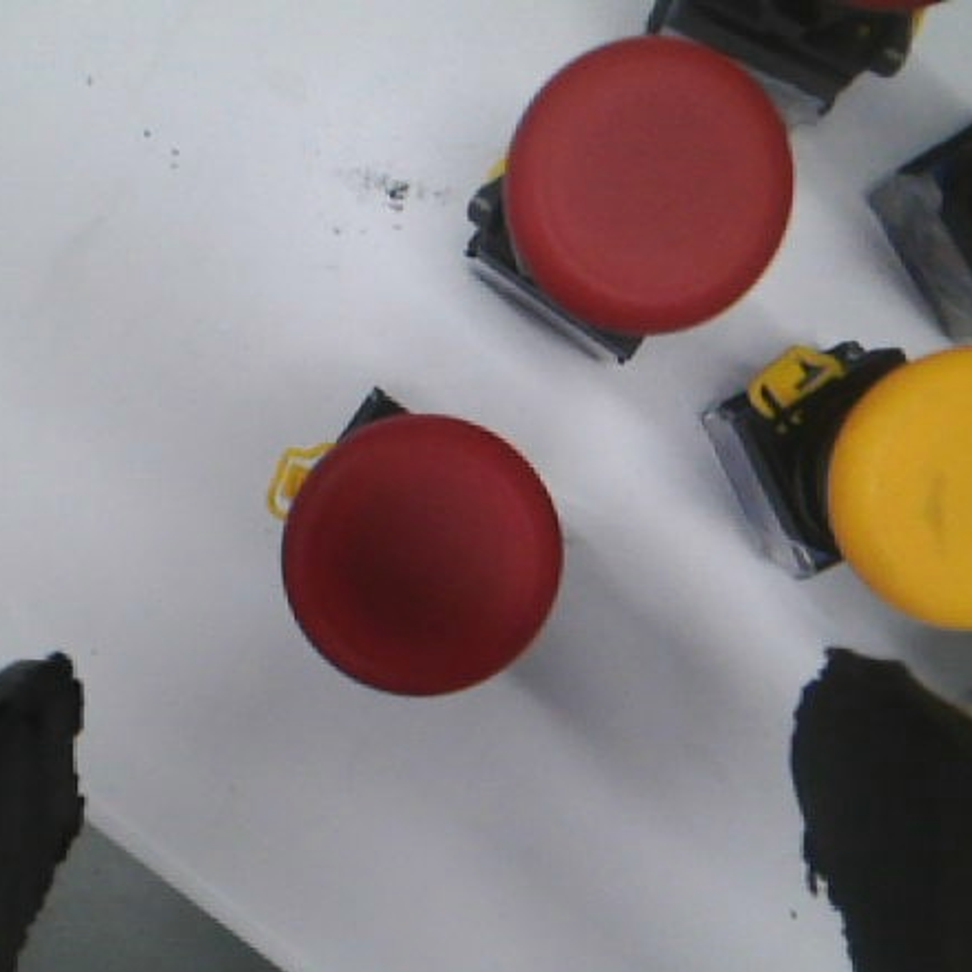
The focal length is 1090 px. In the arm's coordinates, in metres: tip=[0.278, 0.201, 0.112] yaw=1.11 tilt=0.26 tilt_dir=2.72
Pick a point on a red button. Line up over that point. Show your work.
Red button: pixel (424, 554)
Going straight down, the gripper lands at: (440, 705)
Error right in the picture: about -0.004 m
Error up in the picture: about 0.021 m
Picture right, in the arm's axes = (cos(yaw), sin(yaw)) = (cos(1.11), sin(1.11)) = (0.445, 0.896)
Picture up, in the arm's axes = (-sin(yaw), cos(yaw)) = (-0.896, 0.445)
Move = error right * picture right + error up * picture up = -0.004 * (0.445, 0.896) + 0.021 * (-0.896, 0.445) = (-0.021, 0.006) m
New position = tip + move = (0.278, 0.201) + (-0.021, 0.006) = (0.257, 0.207) m
Length of the move = sqrt((-0.021)^2 + 0.006^2) = 0.022 m
Lined up already (within 0.02 m)? 0.022 >= 0.02, so no
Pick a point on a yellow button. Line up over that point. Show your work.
Yellow button: pixel (966, 483)
Going straight down, the gripper lands at: (440, 705)
Error right in the picture: about 0.069 m
Error up in the picture: about 0.033 m
Picture right, in the arm's axes = (cos(yaw), sin(yaw)) = (cos(1.11), sin(1.11)) = (0.445, 0.896)
Picture up, in the arm's axes = (-sin(yaw), cos(yaw)) = (-0.896, 0.445)
Move = error right * picture right + error up * picture up = 0.069 * (0.445, 0.896) + 0.033 * (-0.896, 0.445) = (0.001, 0.077) m
New position = tip + move = (0.278, 0.201) + (0.001, 0.077) = (0.279, 0.278) m
Length of the move = sqrt(0.001^2 + 0.077^2) = 0.077 m
Lined up already (within 0.02 m)? 0.077 >= 0.02, so no
